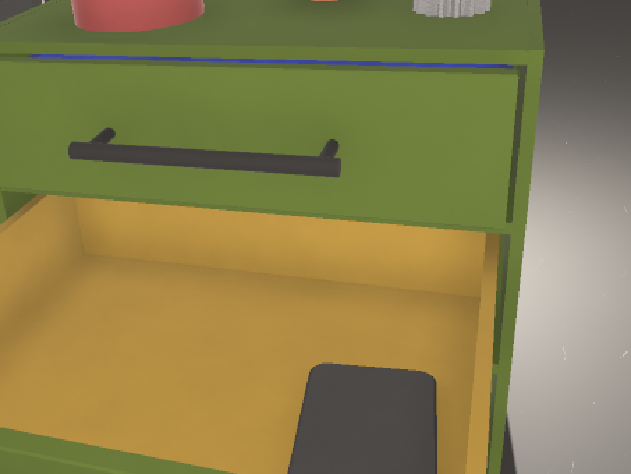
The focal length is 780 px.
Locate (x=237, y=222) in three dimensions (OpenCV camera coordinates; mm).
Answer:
(-59, -11, 591)

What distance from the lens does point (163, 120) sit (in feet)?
1.54

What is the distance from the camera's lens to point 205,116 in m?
0.46

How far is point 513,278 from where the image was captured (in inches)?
18.90

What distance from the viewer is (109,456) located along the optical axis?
316 mm

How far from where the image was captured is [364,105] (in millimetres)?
436

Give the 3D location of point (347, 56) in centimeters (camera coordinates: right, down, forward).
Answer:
(1.8, -10.1, 43.7)

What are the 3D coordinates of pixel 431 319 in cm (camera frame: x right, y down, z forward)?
(7.9, 5.7, 55.1)

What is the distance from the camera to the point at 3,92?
0.48 meters

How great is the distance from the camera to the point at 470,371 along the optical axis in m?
0.50

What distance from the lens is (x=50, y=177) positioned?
509 millimetres

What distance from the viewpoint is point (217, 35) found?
47.0 centimetres

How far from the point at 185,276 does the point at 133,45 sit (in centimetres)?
20.6
